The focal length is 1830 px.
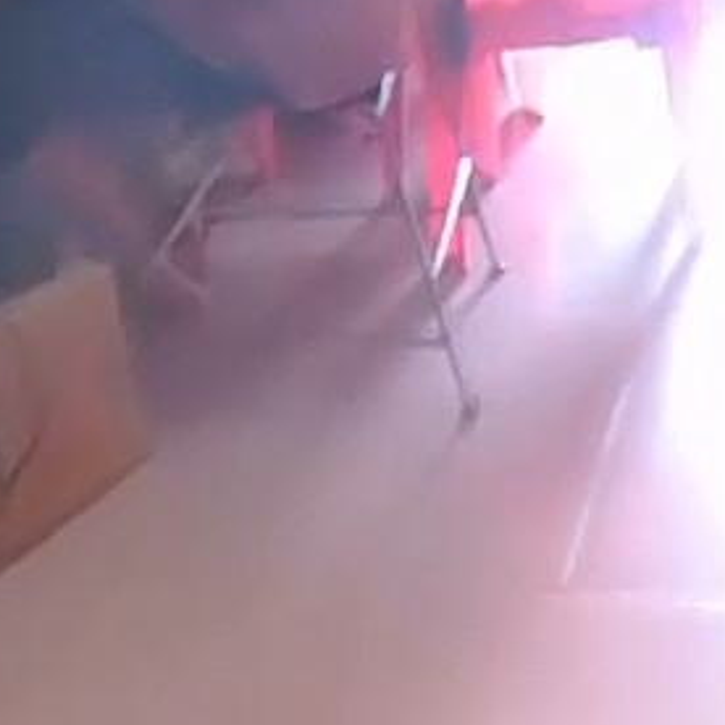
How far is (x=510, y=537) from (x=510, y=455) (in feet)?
0.348

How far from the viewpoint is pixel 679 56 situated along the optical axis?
2.649m

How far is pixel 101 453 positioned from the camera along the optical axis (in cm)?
175.2

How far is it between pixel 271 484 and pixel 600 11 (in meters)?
0.831

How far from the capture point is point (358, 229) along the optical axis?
2.140 meters

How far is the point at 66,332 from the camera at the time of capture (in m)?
1.658

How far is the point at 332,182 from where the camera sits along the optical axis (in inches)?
97.46

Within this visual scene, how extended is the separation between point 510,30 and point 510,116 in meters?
0.479

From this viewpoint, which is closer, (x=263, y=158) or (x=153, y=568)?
(x=153, y=568)

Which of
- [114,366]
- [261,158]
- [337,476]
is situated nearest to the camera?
[114,366]

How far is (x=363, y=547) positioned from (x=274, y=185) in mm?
680

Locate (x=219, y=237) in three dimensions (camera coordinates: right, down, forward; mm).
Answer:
(-161, -141, 2086)

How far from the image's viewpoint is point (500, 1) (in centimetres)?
215.5

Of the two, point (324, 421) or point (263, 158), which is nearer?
point (324, 421)

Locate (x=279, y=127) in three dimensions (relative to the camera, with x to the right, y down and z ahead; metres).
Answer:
(-0.107, -0.307, 2.401)

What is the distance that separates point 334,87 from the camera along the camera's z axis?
6.541 ft

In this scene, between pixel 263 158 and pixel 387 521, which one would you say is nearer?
pixel 387 521

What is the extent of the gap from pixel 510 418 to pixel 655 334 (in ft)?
0.840

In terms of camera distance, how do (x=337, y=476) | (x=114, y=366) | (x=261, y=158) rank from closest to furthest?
1. (x=114, y=366)
2. (x=337, y=476)
3. (x=261, y=158)

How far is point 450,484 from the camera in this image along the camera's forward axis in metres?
1.989

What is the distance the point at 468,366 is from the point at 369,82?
35.4 cm

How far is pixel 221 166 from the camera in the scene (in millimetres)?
2407

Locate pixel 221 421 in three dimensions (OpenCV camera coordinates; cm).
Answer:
(-13.5, 5.7, 177.9)
